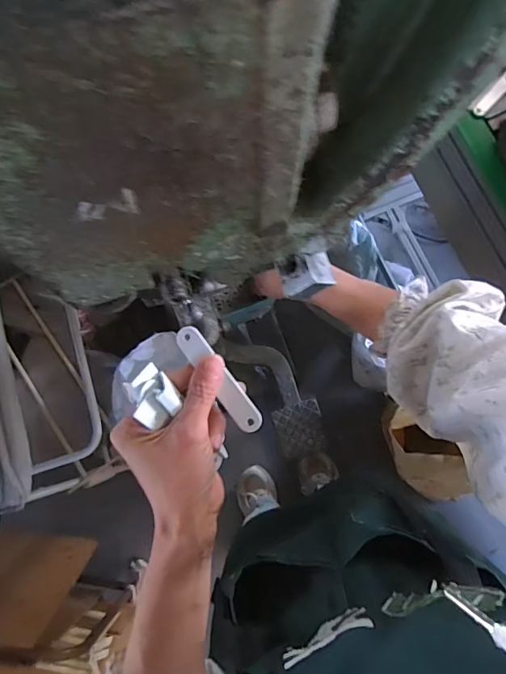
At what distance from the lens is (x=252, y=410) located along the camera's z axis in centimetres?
32.2

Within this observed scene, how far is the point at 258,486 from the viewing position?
1.259m

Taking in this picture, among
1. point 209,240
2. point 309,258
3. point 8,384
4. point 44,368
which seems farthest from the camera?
point 44,368

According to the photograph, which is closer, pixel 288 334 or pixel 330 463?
pixel 330 463

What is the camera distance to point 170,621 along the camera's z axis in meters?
0.302

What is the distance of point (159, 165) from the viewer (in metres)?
0.119

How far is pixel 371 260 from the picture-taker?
133.7 cm

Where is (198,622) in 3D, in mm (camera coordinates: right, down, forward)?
(-38, 199, 314)

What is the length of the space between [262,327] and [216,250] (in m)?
1.163

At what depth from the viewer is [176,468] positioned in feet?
0.967

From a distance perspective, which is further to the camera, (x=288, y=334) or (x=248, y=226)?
(x=288, y=334)

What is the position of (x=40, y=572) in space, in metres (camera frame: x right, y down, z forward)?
(-0.428, 0.474, 0.906)

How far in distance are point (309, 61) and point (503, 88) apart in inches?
28.85

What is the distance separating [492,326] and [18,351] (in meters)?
1.240

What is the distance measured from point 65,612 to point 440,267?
1.248m

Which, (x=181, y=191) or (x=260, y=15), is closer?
(x=260, y=15)

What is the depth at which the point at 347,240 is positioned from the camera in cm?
131.8

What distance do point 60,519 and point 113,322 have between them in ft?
2.167

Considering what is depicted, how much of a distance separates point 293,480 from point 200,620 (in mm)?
998

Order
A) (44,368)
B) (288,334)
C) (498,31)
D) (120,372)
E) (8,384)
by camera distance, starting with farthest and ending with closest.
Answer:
1. (288,334)
2. (44,368)
3. (120,372)
4. (8,384)
5. (498,31)

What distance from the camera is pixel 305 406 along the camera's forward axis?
1.241 metres

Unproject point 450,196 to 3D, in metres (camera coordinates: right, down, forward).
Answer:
(0.328, -0.233, 0.748)

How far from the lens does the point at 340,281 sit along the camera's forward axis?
0.422 m
